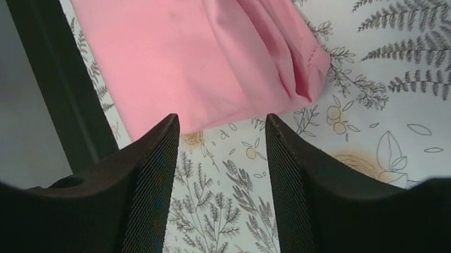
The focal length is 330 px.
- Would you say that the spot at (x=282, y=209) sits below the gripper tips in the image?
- Yes.
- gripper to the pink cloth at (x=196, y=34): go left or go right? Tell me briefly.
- Left, that's it.
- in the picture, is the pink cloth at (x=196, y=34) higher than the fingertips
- Yes.
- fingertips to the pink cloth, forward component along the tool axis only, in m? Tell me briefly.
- About 0.100 meters along the axis.
